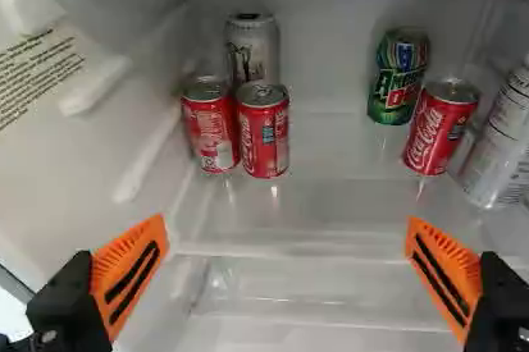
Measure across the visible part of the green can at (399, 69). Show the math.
Actual span ≈ 12.7 cm
Edge pixels: (390, 125), (407, 27)
Apparent span = √((407 − 390)² + (125 − 27)²) = 99 px
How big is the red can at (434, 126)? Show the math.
Actual span ≈ 11.0 cm
Edge pixels: (413, 169), (459, 79)
Apparent span = √((459 − 413)² + (169 − 79)²) = 101 px
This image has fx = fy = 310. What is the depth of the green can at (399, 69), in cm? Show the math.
Depth = focal length × actual span ÷ apparent span = 310 × 12.7 ÷ 99 = 39.8 cm
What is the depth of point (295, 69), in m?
0.453
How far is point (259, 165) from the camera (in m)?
0.352
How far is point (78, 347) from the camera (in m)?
0.108
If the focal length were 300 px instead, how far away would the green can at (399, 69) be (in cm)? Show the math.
Depth = focal length × actual span ÷ apparent span = 300 × 12.7 ÷ 99 = 38.5 cm
